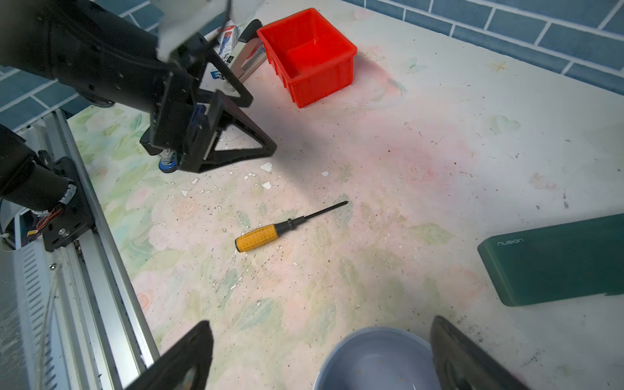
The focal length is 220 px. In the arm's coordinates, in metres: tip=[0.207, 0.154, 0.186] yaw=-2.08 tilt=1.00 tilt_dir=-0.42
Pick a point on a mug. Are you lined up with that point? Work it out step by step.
Mug: at (378, 357)
Going straight down, the gripper lands at: (333, 333)
Offset right in the picture ≈ 0.043 m
Offset up in the picture ≈ -0.020 m
Picture right, in the arm's axes = (cos(yaw), sin(yaw)) = (cos(-2.08), sin(-2.08)) = (-0.487, -0.873)
Picture up, in the arm's axes = (-sin(yaw), cos(yaw)) = (0.873, -0.487)
Move = offset right · picture right + offset up · picture up = 0.043 · (-0.487, -0.873) + (-0.020) · (0.873, -0.487) = (-0.038, -0.028) m
Goal = tip + move = (0.207, 0.154) + (-0.038, -0.028) = (0.169, 0.126) m
Distance to move = √((-0.038)² + (-0.028)²) = 0.047 m
Lined up (within 0.02 m)? 0.047 ≥ 0.02, so no
